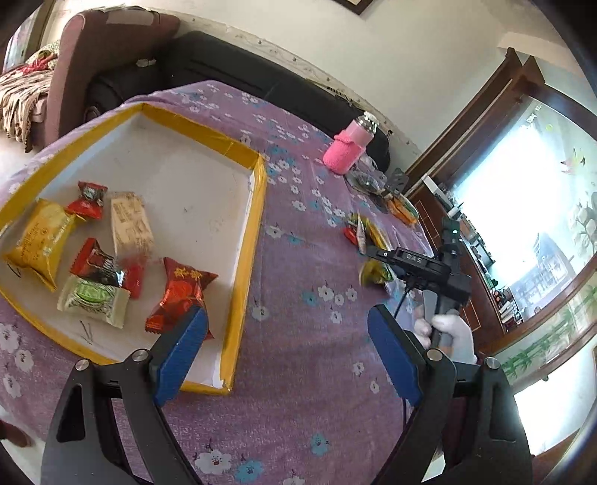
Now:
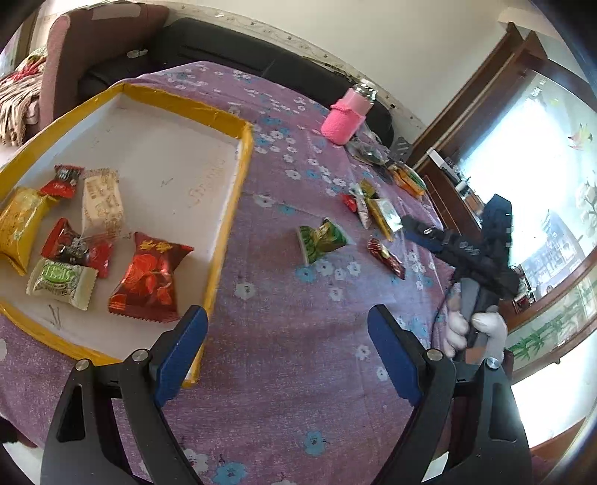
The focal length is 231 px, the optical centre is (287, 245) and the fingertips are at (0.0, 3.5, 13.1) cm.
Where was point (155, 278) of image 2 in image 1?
[191, 302]
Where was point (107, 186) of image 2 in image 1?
[134, 210]
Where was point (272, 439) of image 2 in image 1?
[285, 440]
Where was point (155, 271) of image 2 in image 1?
[191, 296]
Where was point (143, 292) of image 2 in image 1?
[178, 314]
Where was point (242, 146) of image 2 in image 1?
[255, 177]
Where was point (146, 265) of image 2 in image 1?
[182, 290]
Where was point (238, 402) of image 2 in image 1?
[257, 408]
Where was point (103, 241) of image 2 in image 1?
[135, 264]
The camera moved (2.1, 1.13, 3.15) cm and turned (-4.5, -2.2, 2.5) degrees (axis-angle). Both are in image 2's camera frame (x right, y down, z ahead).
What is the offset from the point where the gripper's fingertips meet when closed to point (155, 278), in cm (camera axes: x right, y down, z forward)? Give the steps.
In image 1: (191, 302)
Lens distortion: too large to triangulate
Depth ≈ 12.5 cm
Right of the camera ≈ -8.1 cm
Down from the camera ≈ 2.0 cm
Offset = (right, down, depth) − fingertips = (-8.1, 2.0, 12.5) − (0.0, 3.5, 13.1) = (-8.1, -1.5, -0.6) cm
If I closed now, would that point be between the fingertips? no
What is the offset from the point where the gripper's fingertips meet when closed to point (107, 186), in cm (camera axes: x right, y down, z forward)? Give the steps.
In image 1: (134, 210)
Lens distortion: too large to triangulate
Depth ≈ 15.7 cm
Right of the camera ≈ -16.3 cm
Down from the camera ≈ -5.3 cm
Offset = (right, down, depth) − fingertips = (-16.3, -5.3, 15.7) − (0.0, 3.5, 13.1) = (-16.3, -8.8, 2.6) cm
If I closed now, would that point be between the fingertips? no
